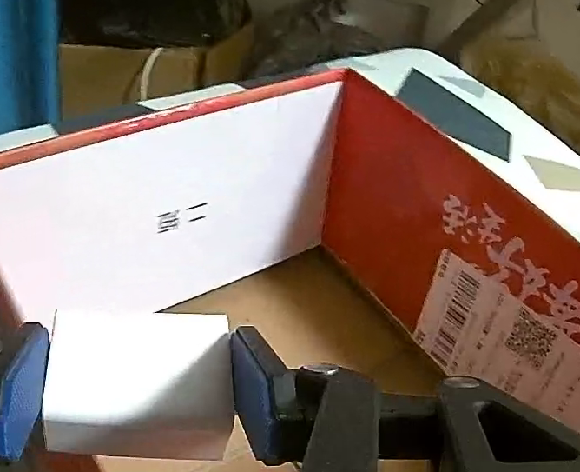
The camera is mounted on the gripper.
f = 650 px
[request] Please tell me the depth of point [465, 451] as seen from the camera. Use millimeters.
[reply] 81 mm
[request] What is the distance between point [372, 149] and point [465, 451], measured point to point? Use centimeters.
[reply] 27.8 cm
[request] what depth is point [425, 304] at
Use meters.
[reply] 0.349 m
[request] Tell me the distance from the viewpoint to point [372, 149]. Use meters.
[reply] 0.348 m
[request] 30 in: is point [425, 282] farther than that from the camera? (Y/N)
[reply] N
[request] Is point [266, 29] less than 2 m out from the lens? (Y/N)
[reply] Y
